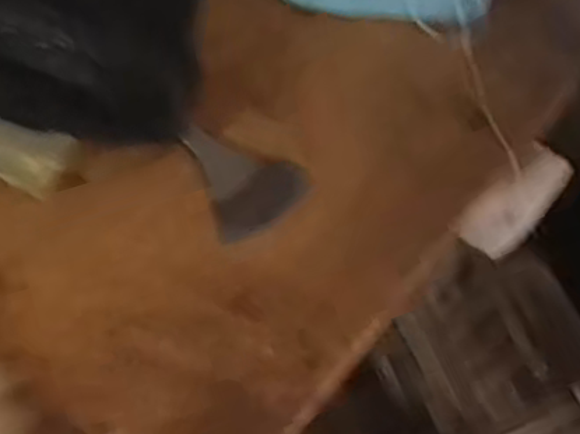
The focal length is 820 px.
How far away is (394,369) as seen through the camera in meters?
1.411

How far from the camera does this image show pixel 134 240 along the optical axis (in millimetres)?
549

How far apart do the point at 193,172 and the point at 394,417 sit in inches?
36.70

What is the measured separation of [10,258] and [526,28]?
1.538 feet

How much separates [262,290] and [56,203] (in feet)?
0.499

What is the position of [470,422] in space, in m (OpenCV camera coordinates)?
(0.251, 0.298, 1.267)

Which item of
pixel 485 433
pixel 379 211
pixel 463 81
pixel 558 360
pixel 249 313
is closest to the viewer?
pixel 249 313

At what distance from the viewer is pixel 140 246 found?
0.549 m

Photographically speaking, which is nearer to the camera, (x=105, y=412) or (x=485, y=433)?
(x=105, y=412)

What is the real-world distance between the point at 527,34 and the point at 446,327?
0.606 meters

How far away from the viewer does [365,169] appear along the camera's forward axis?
62.8 cm

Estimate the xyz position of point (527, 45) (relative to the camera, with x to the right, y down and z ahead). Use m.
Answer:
(0.189, -0.141, 0.738)

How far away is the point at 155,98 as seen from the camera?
58.0 centimetres

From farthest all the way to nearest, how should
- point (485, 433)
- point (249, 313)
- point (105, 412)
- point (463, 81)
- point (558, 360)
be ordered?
point (558, 360), point (485, 433), point (463, 81), point (249, 313), point (105, 412)

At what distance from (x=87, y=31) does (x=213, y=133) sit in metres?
0.121

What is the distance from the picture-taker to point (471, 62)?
0.706m

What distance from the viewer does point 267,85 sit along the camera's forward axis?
0.645 meters

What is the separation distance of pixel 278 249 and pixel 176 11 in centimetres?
18.6

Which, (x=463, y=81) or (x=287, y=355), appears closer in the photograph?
(x=287, y=355)

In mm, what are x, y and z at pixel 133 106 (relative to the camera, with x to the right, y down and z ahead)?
(-110, -78, 572)

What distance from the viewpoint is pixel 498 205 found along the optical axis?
68.4 centimetres

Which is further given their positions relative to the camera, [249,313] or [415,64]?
[415,64]

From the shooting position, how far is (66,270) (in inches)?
20.29
